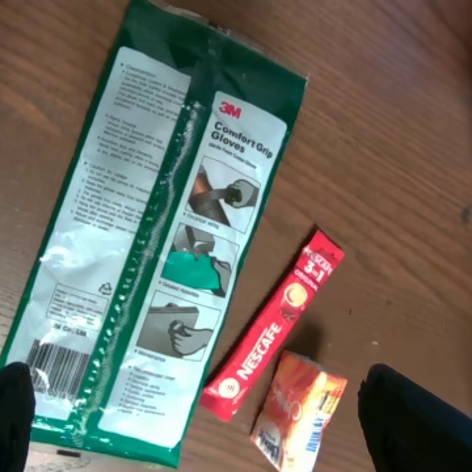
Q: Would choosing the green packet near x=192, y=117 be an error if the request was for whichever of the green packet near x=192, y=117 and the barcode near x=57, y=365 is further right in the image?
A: no
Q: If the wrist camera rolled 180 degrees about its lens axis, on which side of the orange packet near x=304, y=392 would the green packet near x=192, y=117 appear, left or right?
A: right
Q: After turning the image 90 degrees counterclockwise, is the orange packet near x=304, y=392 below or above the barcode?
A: above
